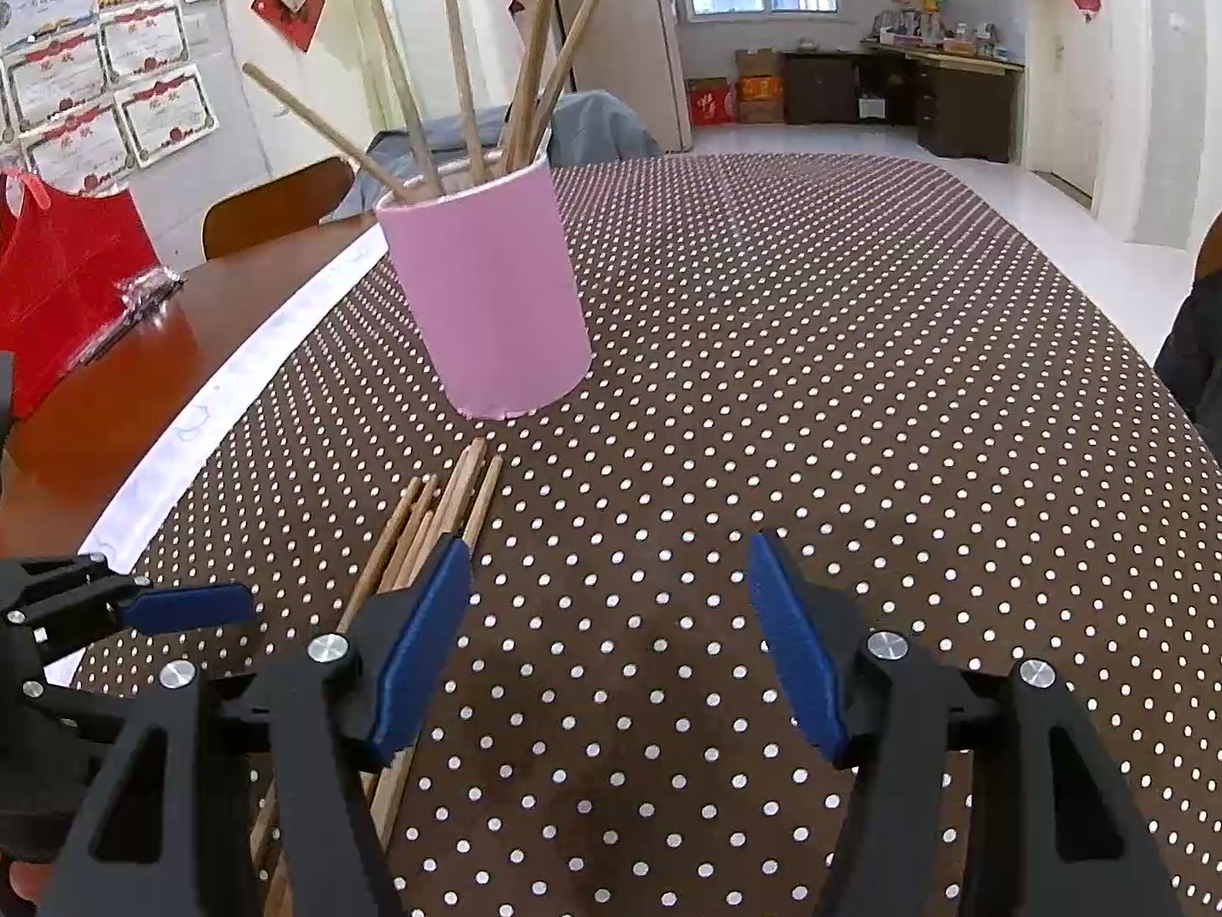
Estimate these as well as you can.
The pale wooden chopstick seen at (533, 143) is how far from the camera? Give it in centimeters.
approx. 21.1 cm
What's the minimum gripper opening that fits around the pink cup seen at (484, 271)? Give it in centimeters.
approx. 7.3 cm
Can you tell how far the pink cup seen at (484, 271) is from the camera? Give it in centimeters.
approx. 21.2 cm
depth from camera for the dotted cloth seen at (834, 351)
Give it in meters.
approx. 0.258 m
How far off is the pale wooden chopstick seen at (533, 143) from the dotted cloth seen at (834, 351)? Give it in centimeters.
approx. 17.3 cm
